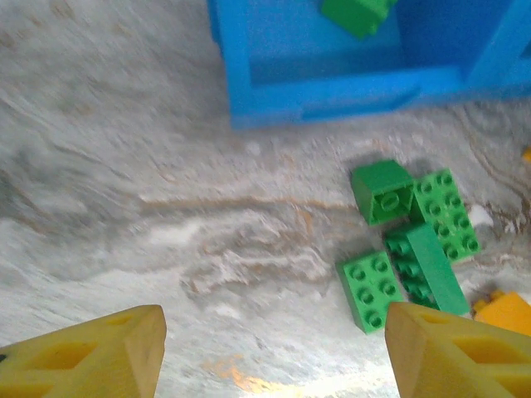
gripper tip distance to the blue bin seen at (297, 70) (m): 0.196
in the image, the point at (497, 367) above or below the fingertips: below
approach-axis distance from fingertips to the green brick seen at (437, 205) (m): 0.131
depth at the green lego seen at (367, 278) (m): 0.217
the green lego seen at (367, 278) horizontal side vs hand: right
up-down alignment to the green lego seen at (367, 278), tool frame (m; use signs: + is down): 0.069
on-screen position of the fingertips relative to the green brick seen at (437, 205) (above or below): below
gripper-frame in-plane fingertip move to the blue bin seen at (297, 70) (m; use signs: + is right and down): (0.017, -0.055)
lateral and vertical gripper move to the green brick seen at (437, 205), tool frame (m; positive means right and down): (0.112, 0.027)
